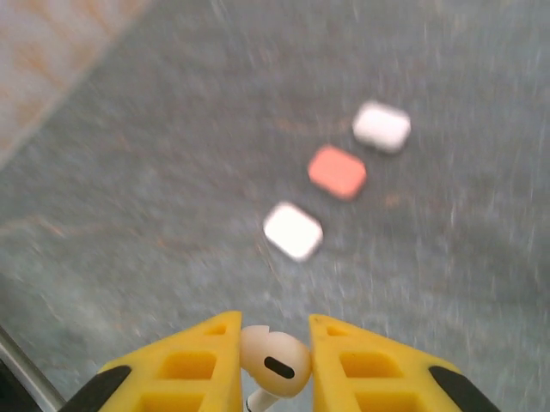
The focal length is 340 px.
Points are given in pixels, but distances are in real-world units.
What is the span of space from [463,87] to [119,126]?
18.30 inches

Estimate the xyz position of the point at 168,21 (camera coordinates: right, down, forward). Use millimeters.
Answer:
(-187, -310, 569)

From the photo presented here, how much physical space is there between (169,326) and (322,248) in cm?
18.3

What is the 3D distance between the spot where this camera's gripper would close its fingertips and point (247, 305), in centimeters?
26.6

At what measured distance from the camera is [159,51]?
54.3 cm

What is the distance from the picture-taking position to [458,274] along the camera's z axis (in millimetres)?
315

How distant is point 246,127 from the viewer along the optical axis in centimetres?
44.0

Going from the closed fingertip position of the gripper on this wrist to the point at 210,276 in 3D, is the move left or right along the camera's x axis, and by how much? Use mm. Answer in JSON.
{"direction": "left", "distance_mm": 75}

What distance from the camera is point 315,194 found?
380mm

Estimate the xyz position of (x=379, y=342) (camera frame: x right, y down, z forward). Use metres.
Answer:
(0.022, 0.030, 0.073)

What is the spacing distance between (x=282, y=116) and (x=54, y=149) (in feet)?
1.166

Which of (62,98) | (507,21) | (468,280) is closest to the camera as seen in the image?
(468,280)

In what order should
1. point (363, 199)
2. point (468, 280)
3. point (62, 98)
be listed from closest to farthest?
point (468, 280) → point (363, 199) → point (62, 98)

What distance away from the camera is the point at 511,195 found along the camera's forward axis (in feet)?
1.088

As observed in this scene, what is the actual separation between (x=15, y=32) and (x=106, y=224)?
14.97 inches

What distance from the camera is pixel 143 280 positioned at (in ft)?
1.266

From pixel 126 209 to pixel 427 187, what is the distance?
0.362m

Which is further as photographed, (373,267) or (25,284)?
(25,284)

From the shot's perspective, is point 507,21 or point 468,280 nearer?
point 468,280

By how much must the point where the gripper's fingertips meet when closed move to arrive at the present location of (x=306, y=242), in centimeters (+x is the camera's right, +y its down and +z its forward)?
(2.8, 0.4, 24.6)

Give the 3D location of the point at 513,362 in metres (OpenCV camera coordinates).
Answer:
(0.197, 0.134, 0.279)

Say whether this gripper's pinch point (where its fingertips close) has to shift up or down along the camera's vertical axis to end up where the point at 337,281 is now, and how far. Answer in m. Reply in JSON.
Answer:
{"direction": "down", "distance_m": 0.044}

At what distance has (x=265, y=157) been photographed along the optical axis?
0.415m

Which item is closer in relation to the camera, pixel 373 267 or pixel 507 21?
pixel 373 267

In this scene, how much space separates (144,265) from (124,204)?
0.308ft

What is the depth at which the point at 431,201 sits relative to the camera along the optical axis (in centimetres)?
34.7

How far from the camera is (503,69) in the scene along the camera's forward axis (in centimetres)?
39.0
